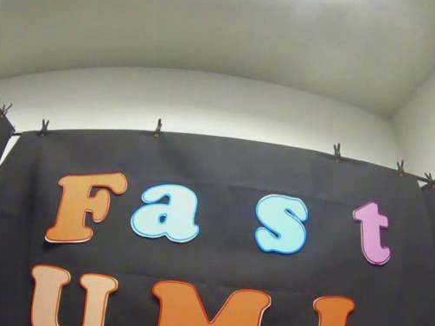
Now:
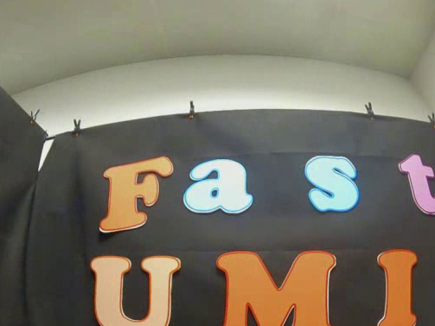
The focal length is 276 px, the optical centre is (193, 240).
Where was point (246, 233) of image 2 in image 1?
[187, 263]
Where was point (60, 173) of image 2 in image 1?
[18, 173]
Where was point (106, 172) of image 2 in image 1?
[62, 180]
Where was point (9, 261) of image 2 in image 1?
out of view
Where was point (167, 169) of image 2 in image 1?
[121, 186]
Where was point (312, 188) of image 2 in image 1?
[260, 226]
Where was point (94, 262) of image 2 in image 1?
[36, 270]
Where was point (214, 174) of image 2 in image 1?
[165, 199]
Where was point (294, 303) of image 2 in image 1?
out of view
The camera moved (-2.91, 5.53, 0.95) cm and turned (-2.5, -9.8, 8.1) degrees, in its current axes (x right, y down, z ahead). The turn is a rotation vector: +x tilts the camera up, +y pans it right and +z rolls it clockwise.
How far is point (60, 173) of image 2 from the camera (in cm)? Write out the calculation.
Same point in image 1: (18, 173)
Lens distortion: too large to triangulate
Depth ≈ 101.5 cm
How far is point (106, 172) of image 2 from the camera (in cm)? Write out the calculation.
Same point in image 1: (62, 180)
Lens distortion: too large to triangulate
Depth ≈ 98.4 cm
